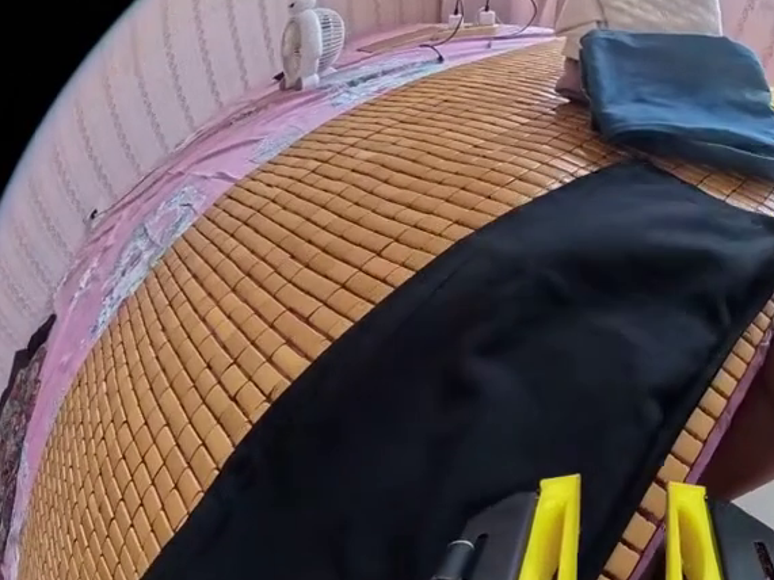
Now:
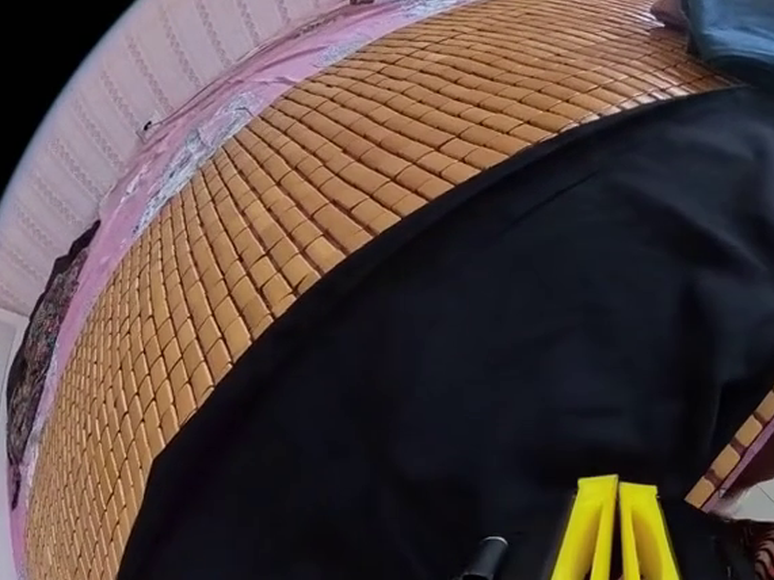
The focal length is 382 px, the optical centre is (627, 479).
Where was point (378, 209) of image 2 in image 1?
[334, 316]
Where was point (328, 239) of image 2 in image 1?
[291, 347]
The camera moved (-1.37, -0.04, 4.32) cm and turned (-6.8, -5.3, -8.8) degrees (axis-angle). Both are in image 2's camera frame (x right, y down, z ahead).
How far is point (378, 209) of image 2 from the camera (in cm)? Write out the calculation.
Same point in image 1: (334, 316)
Lens distortion: too large to triangulate
Estimated depth ≈ 22.6 cm
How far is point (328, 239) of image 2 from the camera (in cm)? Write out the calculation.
Same point in image 1: (291, 347)
Lens distortion: too large to triangulate
Estimated depth ≈ 21.8 cm
